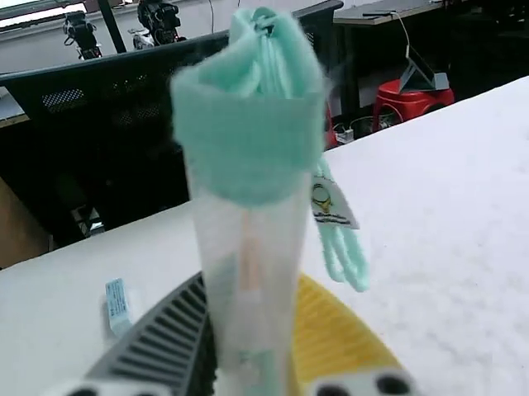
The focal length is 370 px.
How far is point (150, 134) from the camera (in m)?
0.55
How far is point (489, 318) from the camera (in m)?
0.25
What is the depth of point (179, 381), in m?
0.10
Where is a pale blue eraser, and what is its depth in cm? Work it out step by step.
Pixel: (120, 321)
Endpoints: (107, 309), (128, 305)
Size in the image = sqrt((128 - 107)**2 + (309 - 305)**2) = 21 px
Actual size ~ 1.9 cm
Depth = focal length * actual size / size in the image = 370 * 1.9 / 21 = 33.5 cm
